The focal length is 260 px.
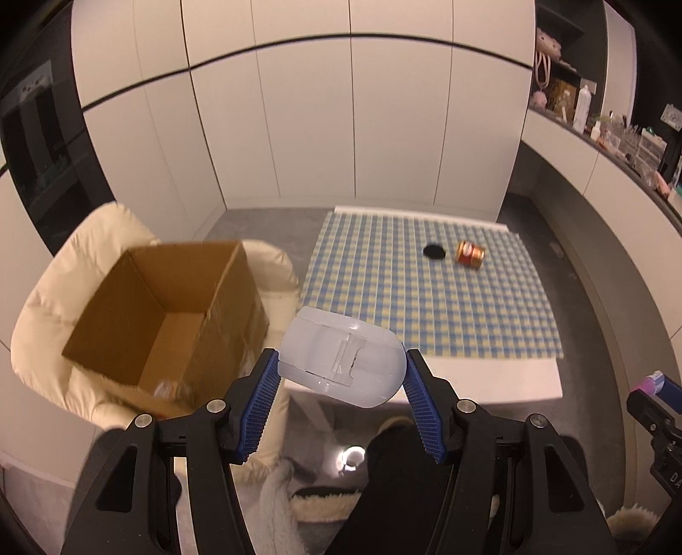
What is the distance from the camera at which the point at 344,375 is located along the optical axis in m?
0.107

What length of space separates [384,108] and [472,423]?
4.512 ft

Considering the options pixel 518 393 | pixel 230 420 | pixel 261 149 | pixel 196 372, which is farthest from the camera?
pixel 261 149

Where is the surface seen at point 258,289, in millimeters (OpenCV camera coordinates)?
(-190, 0, 600)

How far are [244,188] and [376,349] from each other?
169.4cm

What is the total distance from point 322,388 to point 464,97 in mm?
1415

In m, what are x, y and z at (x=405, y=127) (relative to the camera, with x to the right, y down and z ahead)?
(0.333, -0.819, 1.118)

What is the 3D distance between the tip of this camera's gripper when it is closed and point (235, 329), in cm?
29.8

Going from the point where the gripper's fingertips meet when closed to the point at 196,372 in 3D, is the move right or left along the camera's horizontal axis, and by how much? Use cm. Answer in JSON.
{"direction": "left", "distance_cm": 17.1}

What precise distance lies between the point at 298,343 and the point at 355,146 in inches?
54.26

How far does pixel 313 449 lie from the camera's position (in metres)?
0.739

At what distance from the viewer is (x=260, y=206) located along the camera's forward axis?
1.631 m

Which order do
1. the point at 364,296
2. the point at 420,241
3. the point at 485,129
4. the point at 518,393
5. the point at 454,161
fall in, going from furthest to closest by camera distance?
the point at 454,161
the point at 485,129
the point at 420,241
the point at 364,296
the point at 518,393

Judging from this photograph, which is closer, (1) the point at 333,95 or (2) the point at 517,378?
(2) the point at 517,378

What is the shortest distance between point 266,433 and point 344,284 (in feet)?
1.125

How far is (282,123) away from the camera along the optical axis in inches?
46.40

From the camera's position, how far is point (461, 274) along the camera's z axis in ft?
1.865

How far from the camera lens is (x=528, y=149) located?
1.435m

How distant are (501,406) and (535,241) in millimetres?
1471

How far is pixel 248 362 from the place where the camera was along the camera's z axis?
0.428 metres

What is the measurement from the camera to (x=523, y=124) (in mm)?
915

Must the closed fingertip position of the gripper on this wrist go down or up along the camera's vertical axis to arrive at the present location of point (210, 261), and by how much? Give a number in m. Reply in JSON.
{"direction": "up", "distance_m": 0.087}

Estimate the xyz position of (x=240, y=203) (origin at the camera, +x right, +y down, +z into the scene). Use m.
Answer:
(-0.670, -0.583, 1.626)

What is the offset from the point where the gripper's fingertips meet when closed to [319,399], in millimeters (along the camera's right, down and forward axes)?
(-37, 164, 317)

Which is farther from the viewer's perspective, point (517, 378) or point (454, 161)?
point (454, 161)

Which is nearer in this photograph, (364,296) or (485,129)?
(364,296)

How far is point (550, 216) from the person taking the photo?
4.764 feet
